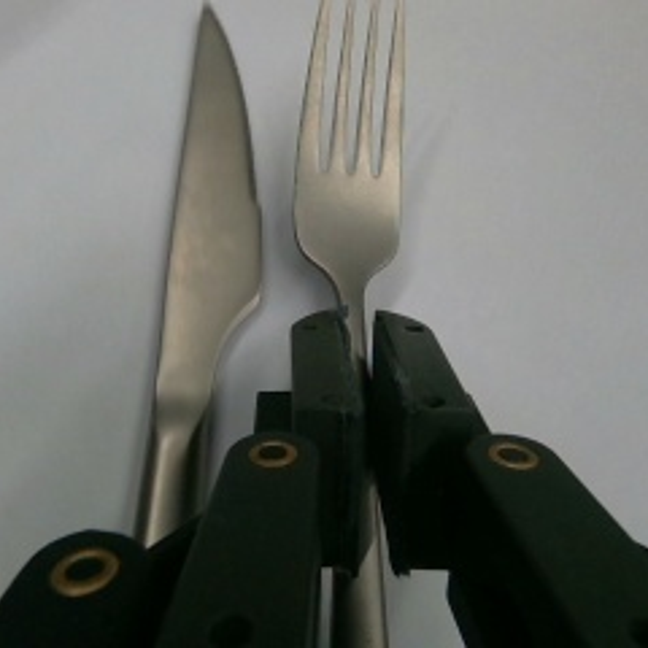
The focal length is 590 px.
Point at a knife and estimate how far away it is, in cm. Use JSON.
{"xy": [214, 236], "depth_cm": 13.6}
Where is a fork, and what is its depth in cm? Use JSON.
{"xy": [346, 195], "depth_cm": 12.6}
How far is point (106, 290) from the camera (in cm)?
12.9
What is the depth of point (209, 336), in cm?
12.5
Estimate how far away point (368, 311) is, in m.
0.120
